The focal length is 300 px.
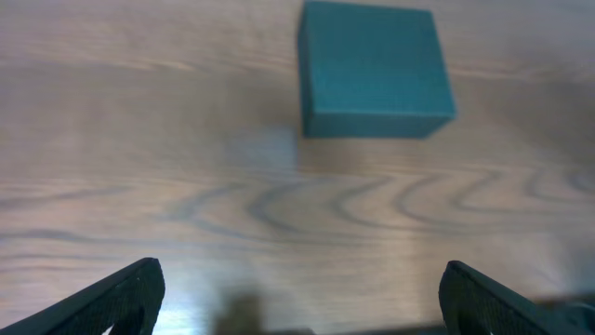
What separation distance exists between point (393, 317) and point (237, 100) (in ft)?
1.202

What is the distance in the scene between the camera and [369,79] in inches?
15.69

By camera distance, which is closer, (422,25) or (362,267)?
(362,267)

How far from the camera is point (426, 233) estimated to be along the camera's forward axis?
431 millimetres

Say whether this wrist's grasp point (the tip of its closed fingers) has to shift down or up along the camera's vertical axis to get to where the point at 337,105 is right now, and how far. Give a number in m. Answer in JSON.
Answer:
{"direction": "up", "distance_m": 0.112}

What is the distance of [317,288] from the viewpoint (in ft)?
1.253

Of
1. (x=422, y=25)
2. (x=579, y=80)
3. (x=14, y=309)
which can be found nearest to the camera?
(x=14, y=309)

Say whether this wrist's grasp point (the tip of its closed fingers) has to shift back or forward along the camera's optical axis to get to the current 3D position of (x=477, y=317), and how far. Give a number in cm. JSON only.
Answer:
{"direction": "back", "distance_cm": 1.8}

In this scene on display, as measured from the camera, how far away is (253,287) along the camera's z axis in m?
0.369

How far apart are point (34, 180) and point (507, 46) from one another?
2.647 feet

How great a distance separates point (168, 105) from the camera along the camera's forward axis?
1.397ft

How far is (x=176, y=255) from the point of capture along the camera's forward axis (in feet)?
1.198

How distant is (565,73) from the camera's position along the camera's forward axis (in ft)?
1.938

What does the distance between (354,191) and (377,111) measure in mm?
117

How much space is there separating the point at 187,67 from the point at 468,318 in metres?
0.469

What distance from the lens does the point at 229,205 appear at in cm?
39.6

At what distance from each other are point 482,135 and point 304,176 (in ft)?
1.048

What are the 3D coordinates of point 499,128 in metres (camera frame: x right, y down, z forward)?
(0.345, -0.067, 0.516)

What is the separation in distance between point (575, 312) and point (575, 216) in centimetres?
15.9

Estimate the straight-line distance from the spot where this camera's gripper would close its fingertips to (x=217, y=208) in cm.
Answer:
31.6

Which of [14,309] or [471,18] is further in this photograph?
[471,18]

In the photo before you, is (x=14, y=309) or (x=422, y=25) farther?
(x=422, y=25)

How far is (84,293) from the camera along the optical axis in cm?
6.9

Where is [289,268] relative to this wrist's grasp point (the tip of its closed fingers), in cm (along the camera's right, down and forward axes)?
(-1.2, 9.4, 28.8)

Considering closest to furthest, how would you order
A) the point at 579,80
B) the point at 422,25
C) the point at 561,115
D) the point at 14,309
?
the point at 14,309, the point at 422,25, the point at 561,115, the point at 579,80

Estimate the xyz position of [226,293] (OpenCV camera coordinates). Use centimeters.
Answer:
(-8.8, 15.1, 36.2)

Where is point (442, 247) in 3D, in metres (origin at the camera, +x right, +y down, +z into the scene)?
(0.204, 0.113, 0.428)
